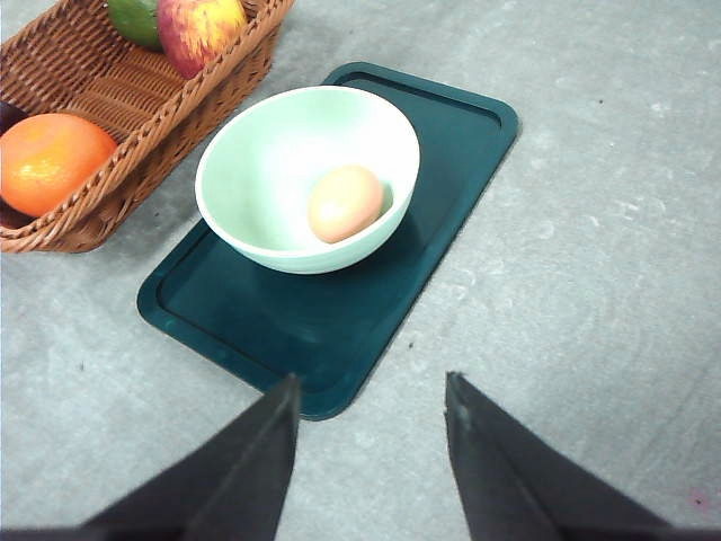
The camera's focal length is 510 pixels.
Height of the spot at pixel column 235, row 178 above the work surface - 46 millimetres
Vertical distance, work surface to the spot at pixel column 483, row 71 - 0 millimetres
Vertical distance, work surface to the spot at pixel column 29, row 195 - 55 millimetres
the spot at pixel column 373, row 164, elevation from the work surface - 29 millimetres
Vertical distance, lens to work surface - 283 millimetres
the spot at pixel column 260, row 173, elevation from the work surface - 35 millimetres
